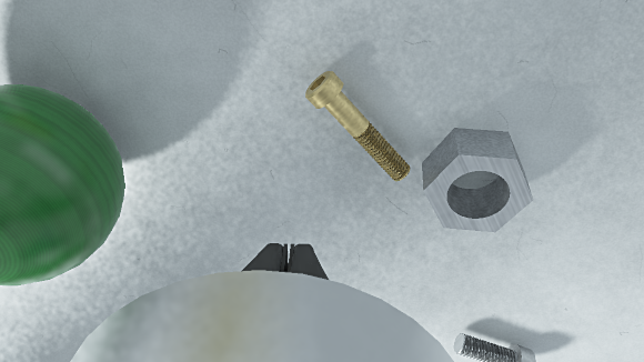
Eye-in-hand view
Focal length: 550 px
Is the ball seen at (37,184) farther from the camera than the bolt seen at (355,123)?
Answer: No.
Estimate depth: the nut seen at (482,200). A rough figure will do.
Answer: 20 cm.
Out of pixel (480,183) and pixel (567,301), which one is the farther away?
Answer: Pixel (567,301).
